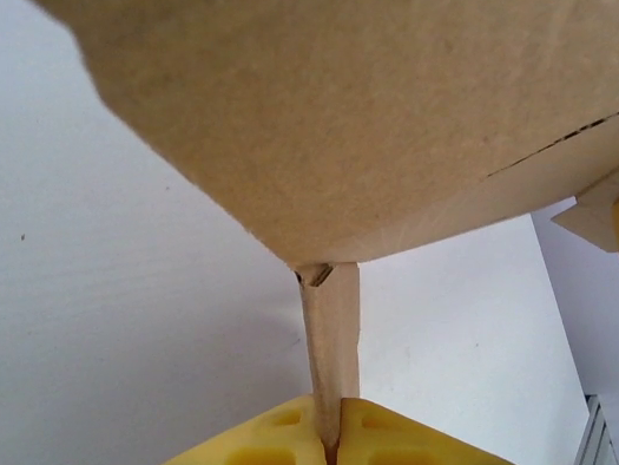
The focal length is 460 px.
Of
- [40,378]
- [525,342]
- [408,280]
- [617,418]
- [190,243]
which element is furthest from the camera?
[617,418]

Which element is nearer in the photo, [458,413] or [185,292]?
[185,292]

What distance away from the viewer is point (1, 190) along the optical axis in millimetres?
158

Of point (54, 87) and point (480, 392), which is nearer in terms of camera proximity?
point (54, 87)

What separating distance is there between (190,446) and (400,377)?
0.520ft

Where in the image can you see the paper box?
[371, 107]

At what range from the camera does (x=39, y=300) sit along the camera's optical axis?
15.7cm

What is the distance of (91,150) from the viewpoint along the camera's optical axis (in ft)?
0.606

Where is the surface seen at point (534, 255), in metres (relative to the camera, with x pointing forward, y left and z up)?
(0.598, -0.300, -0.030)

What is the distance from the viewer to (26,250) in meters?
0.158

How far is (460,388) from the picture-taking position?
354 millimetres

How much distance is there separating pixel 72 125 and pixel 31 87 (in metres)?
0.018

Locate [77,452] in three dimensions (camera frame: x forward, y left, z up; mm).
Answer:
(152, 76, -72)

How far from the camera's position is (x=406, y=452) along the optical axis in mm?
69

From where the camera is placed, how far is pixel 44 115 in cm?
17.5

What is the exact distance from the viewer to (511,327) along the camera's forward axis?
0.470 meters

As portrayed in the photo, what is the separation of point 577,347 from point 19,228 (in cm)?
72.3

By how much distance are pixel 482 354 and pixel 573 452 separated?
242 millimetres
